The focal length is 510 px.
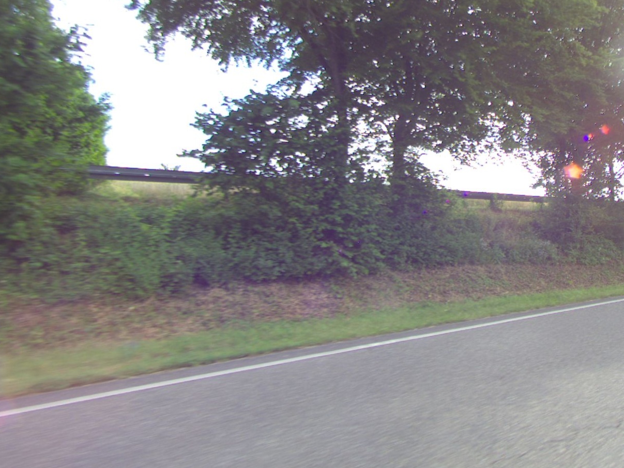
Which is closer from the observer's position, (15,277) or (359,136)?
(15,277)

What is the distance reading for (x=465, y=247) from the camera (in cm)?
1516

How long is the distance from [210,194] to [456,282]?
22.2ft

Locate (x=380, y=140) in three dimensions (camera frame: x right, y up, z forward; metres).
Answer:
(2.04, 2.66, 15.03)

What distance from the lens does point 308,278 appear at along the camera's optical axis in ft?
37.9

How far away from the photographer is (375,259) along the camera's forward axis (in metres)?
13.1

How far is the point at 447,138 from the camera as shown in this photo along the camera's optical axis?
15.5 metres

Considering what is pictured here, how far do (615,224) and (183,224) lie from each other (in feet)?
63.9

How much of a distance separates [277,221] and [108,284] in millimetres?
3743

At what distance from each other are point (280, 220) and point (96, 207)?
3.74 metres

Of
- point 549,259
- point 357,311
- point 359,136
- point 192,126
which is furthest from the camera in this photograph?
point 549,259

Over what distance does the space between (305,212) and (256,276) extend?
1899mm

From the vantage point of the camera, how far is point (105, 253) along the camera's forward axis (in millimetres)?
9894

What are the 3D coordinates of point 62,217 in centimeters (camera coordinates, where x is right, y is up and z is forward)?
(-463, 30, 1033)

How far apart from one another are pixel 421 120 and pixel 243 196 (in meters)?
4.84

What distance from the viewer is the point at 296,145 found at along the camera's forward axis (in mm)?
11271

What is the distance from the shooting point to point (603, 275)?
17.9 meters

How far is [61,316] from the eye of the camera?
8540 millimetres

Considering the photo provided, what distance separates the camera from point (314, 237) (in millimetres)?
11719

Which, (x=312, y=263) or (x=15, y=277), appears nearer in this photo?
(x=15, y=277)

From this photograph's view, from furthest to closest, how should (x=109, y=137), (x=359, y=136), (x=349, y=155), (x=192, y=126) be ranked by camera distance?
(x=109, y=137), (x=359, y=136), (x=349, y=155), (x=192, y=126)

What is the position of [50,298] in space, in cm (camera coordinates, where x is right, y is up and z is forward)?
(-410, -97, 874)

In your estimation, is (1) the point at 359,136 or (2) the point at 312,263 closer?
(2) the point at 312,263
